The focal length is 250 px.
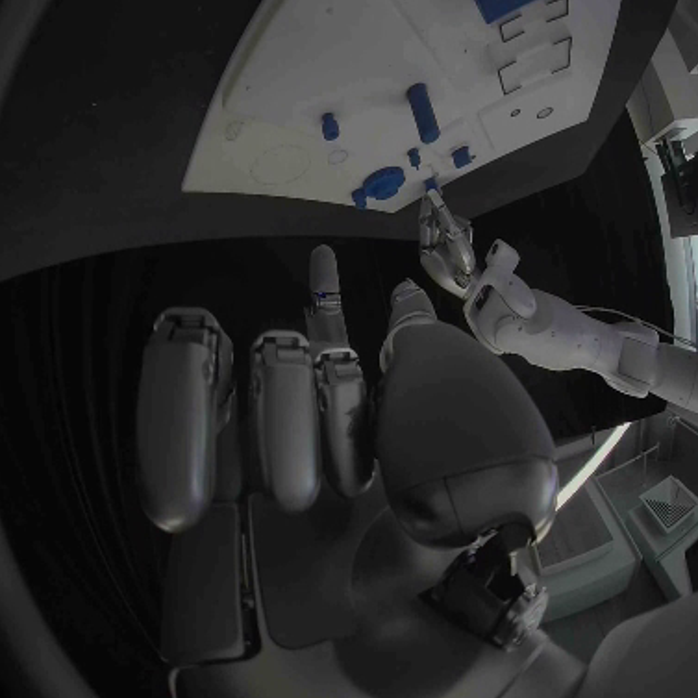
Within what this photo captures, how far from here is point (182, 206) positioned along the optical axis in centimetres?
22.9

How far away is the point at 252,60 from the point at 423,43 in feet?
0.35

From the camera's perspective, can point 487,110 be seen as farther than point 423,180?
No

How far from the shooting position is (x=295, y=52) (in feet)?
0.32

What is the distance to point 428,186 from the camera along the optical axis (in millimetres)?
347

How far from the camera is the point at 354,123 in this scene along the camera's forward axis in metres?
0.17

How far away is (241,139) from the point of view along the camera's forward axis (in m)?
0.17

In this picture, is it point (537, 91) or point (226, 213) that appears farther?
point (226, 213)

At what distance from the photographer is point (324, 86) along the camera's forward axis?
0.421 feet

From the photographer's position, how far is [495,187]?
1.482ft

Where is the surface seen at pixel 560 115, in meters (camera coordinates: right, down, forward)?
(0.267, -0.236, 0.184)

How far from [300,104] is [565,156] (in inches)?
21.00

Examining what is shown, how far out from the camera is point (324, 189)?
0.991ft

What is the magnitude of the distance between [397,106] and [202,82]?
15.0 centimetres

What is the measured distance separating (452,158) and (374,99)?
180 mm

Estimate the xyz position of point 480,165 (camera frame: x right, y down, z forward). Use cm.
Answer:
(21.3, -23.9, 32.4)

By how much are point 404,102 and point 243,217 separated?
0.24 metres

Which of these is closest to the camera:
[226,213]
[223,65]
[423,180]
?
[223,65]

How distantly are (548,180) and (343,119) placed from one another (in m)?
0.62

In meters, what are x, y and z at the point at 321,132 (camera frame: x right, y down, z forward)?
(-0.026, -0.143, 0.175)

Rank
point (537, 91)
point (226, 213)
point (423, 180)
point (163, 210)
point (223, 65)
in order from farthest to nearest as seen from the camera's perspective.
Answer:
1. point (423, 180)
2. point (226, 213)
3. point (163, 210)
4. point (537, 91)
5. point (223, 65)

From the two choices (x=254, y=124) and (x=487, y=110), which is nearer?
(x=254, y=124)

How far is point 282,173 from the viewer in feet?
0.78
